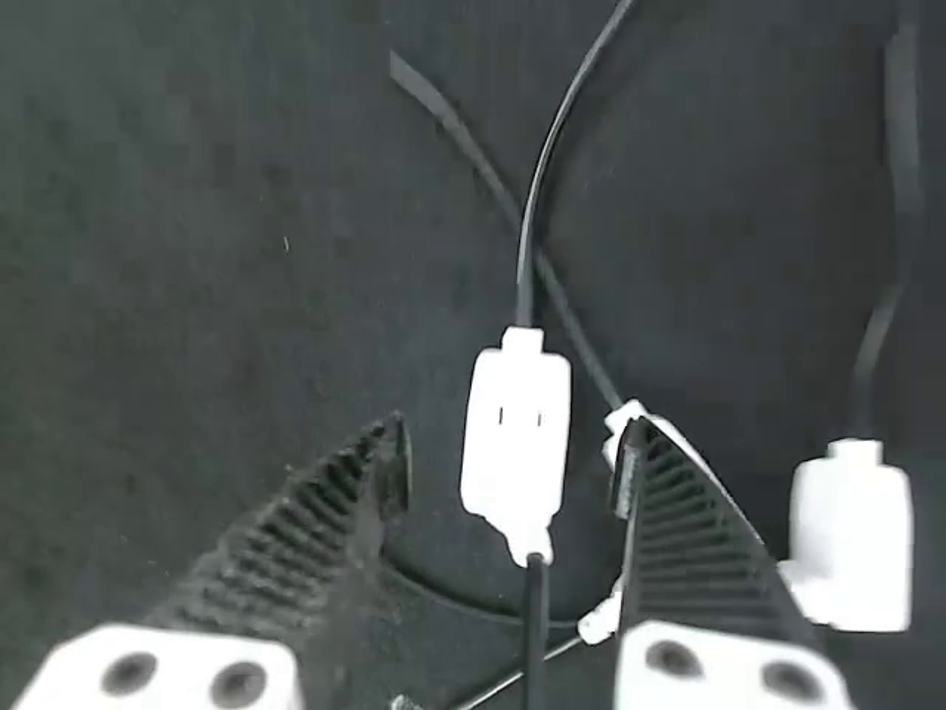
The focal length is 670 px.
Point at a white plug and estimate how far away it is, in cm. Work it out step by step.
Position in the image: (521, 391)
Opposite edges: (464, 441), (567, 451)
Apparent span = √((567 - 464)² + (451 - 441)²) = 103 px
Physical span ≈ 3.2 cm
Distance from the camera = focal length · physical span / apparent span = 670 · 3.2 / 103 = 20.8 cm
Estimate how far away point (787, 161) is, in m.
0.219
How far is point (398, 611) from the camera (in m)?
0.226
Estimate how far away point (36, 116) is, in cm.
21.5
